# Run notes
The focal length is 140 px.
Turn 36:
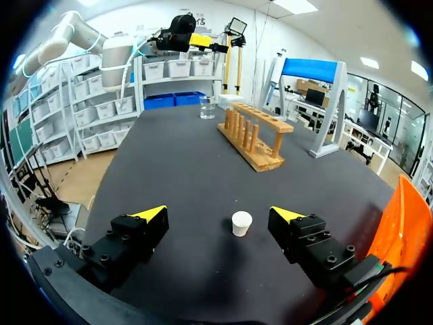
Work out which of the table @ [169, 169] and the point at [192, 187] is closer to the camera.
the point at [192, 187]
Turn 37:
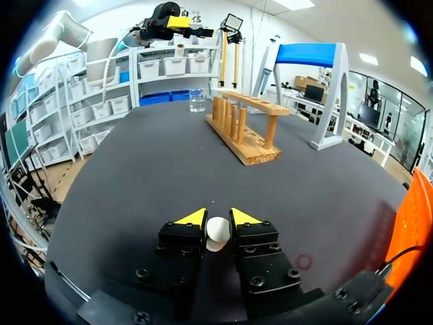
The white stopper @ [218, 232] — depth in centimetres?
8.6 cm
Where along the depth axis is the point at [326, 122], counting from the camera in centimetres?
23.5 cm
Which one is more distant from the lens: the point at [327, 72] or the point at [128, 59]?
the point at [327, 72]
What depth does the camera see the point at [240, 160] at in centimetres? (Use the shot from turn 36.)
28.7 cm
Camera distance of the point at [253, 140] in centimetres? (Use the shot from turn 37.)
25.6 cm
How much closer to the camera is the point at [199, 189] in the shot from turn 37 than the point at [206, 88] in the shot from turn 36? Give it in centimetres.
214.3 cm
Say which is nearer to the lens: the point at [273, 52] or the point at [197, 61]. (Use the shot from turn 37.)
the point at [273, 52]
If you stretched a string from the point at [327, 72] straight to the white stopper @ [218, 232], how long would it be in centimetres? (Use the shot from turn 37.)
511.1 cm
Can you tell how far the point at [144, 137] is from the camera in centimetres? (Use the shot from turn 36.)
38.1 cm
